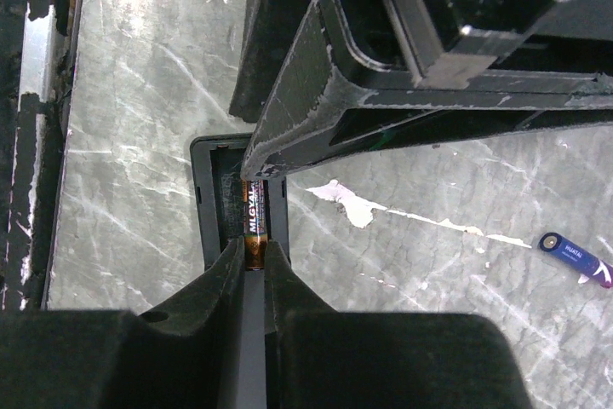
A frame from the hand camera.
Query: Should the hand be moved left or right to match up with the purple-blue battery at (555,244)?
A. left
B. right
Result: B
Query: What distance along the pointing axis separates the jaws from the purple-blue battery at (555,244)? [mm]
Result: 13mm
